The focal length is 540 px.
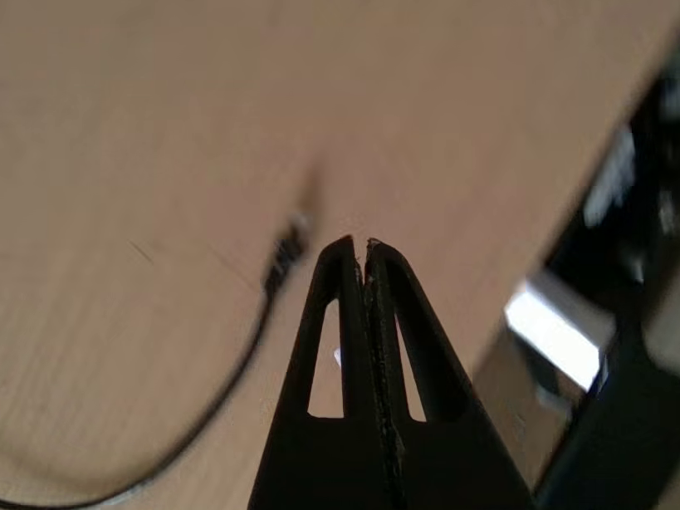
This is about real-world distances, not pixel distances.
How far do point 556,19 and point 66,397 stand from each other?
0.311 metres

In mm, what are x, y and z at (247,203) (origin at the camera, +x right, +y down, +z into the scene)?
(-47, -26, 276)

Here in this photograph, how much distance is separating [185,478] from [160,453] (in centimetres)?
1.9

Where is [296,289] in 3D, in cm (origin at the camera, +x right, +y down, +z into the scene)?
(-2.2, 1.8, 27.3)

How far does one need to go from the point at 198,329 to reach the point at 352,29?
17.0 cm

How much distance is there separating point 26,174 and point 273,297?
0.466 feet

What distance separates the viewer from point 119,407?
279 millimetres

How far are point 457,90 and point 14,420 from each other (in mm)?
286

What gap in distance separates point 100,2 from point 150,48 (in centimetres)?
3.3

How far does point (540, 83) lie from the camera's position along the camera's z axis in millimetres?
262

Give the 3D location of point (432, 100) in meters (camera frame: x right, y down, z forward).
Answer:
(0.044, -0.074, 0.266)

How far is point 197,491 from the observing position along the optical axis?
281 millimetres

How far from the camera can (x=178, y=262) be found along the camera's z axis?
0.277 metres

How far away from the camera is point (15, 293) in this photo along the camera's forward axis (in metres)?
0.273

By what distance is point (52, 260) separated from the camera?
0.896 feet

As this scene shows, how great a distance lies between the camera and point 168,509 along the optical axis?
28.1cm

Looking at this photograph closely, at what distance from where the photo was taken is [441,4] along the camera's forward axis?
0.871ft

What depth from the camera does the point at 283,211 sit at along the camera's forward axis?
275 millimetres
